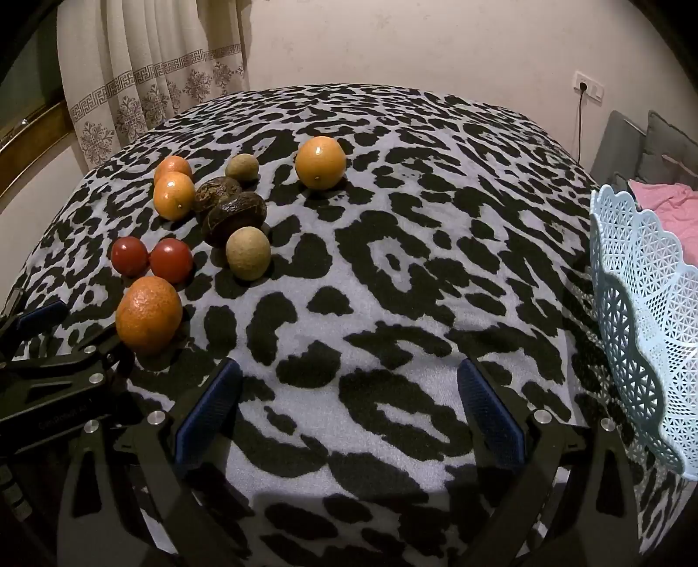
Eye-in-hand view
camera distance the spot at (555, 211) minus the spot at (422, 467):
9.5 cm
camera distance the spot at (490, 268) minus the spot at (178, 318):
2.9 cm
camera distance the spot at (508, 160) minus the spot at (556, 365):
12.0 cm
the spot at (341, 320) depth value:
12.4 cm
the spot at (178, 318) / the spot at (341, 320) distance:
8.1 cm
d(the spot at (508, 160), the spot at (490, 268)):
17.1 cm
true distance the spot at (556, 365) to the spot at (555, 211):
15.4 cm
